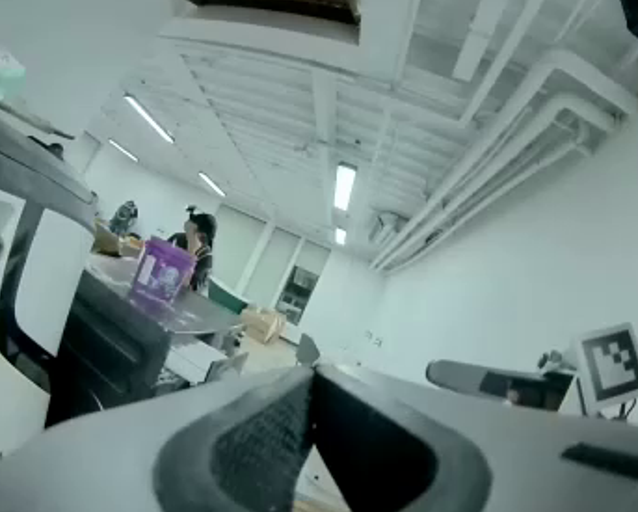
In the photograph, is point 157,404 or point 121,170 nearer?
point 157,404

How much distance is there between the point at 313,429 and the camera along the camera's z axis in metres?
0.106

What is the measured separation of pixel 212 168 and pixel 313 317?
320.0 cm

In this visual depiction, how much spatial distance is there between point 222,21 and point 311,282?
422.8cm

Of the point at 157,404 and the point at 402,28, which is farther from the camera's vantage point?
the point at 402,28

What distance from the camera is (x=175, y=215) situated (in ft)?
16.257

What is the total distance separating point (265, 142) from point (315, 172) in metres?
0.773

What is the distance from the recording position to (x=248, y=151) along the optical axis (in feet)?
12.739

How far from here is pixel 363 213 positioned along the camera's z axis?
13.488ft

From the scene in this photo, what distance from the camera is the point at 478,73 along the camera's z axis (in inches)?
47.26

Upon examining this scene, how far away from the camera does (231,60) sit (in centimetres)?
208.6

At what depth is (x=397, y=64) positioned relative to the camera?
131.1 centimetres

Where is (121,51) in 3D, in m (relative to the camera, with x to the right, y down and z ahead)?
(-1.209, -1.231, 1.223)

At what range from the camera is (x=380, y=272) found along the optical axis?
5085 millimetres

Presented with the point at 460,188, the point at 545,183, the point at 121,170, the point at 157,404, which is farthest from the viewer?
the point at 121,170

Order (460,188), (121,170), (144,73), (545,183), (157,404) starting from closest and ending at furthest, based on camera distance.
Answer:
1. (157,404)
2. (545,183)
3. (460,188)
4. (144,73)
5. (121,170)

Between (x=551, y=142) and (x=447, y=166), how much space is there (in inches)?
41.28

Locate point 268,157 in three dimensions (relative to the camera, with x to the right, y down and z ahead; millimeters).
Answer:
(-715, -1402, 3785)

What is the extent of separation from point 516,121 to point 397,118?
97.8cm

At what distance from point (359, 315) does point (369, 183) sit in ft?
8.597

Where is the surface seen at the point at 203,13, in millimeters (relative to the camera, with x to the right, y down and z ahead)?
(-795, -1660, 1437)

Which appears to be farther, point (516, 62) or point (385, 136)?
point (385, 136)

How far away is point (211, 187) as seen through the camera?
4948 millimetres
